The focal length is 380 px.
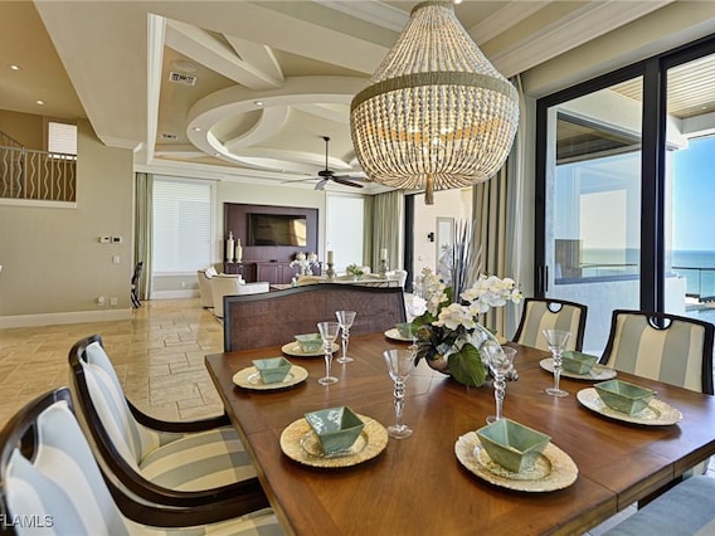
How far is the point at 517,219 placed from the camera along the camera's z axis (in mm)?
3331

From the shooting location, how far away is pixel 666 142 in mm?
2650

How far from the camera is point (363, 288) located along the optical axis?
2562 millimetres

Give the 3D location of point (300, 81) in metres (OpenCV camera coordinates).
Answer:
(-0.64, -2.09, 4.30)

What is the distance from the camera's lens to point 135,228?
27.1 feet

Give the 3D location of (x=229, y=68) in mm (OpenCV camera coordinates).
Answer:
(-1281, -2010, 3895)

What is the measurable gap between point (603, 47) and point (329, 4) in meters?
2.00

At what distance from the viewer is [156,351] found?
4531mm

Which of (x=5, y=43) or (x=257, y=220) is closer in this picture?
(x=5, y=43)

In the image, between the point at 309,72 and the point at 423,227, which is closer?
the point at 309,72

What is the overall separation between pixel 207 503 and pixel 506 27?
11.5 feet

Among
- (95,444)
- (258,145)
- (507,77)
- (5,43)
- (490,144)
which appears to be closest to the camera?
(95,444)

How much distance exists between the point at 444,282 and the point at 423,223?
9022mm

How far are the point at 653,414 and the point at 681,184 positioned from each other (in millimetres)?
2240

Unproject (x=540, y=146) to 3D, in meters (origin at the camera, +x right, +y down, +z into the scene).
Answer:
(1.68, -1.11, 3.45)

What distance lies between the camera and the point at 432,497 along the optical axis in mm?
823

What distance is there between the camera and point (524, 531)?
2.36ft

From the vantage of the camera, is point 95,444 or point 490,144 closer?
point 95,444

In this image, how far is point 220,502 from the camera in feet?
3.56

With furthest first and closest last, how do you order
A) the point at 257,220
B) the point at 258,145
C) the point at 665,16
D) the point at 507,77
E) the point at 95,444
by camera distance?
the point at 257,220
the point at 258,145
the point at 507,77
the point at 665,16
the point at 95,444

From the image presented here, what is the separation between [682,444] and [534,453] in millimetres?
492

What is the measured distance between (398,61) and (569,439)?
167 centimetres

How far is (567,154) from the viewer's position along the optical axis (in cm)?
339
